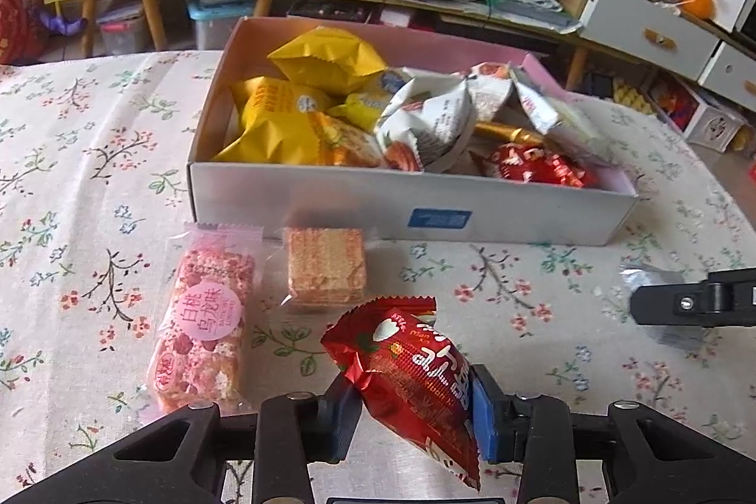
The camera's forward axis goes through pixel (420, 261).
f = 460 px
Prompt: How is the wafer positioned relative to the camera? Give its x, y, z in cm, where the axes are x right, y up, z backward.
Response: -4.1, 0.0, -20.0

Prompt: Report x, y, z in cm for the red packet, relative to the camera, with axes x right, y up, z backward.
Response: -0.2, -3.3, -12.8

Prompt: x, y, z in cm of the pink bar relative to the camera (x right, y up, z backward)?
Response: -8.2, -2.3, -16.1

